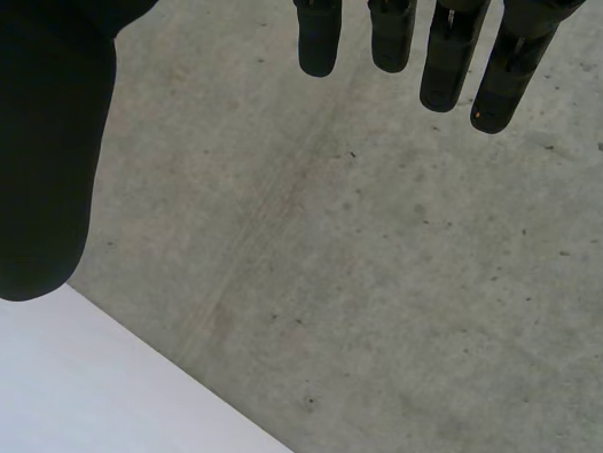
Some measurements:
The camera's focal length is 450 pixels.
By my estimate, pixel (94, 408) is 50.0 centimeters from the camera.
From where the picture was taken, pixel (477, 361) is about 62.1 centimeters away.
In the real scene, pixel (94, 408) and pixel (352, 373) are separated by 34.5 centimeters, point to point.
From where the picture was taken, pixel (352, 373) is about 65.8 centimeters away.
The z-distance from the camera to pixel (162, 21) is 78.1 centimeters.
